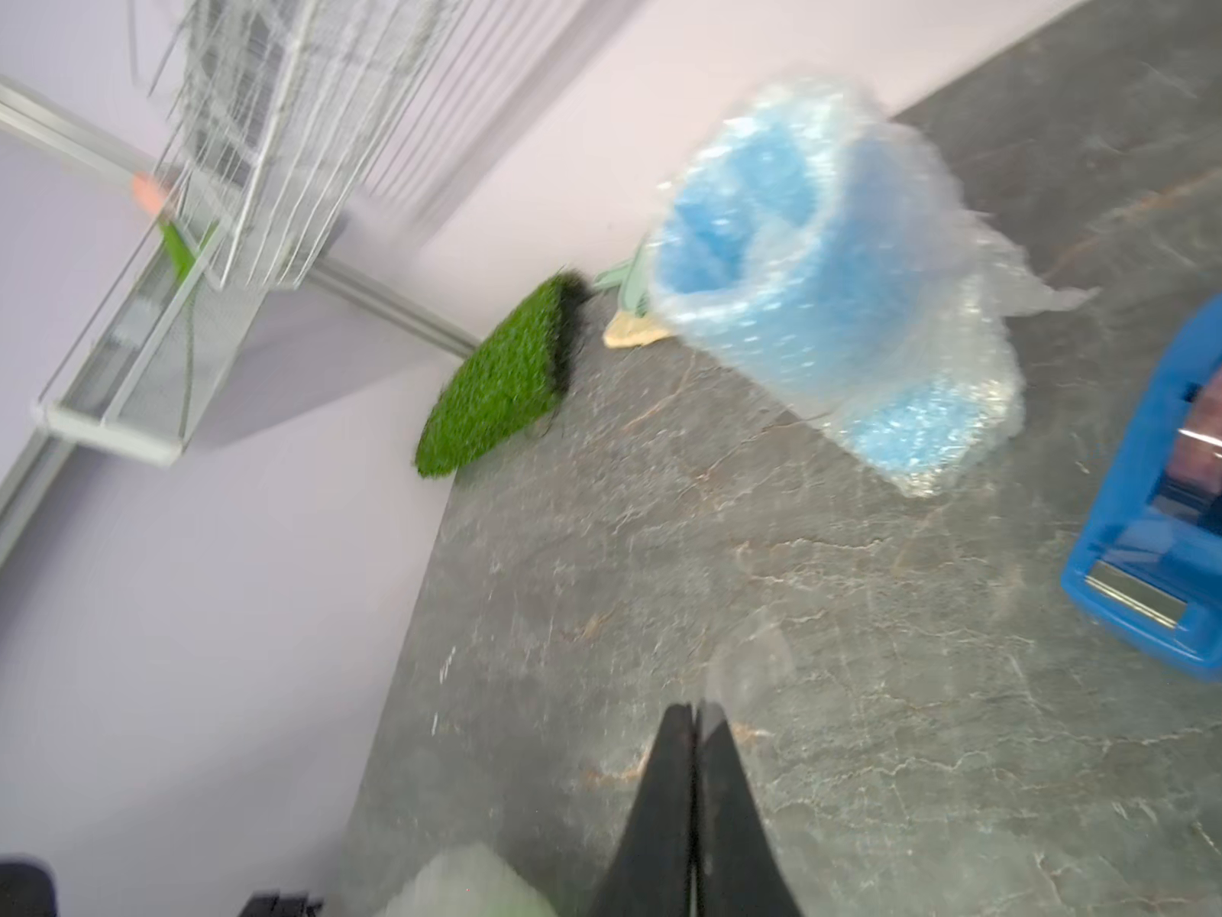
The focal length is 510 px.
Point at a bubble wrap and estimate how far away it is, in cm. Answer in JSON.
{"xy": [833, 275], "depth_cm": 15.7}
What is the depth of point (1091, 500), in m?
0.220
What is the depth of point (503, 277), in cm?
70.1
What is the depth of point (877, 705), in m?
0.251
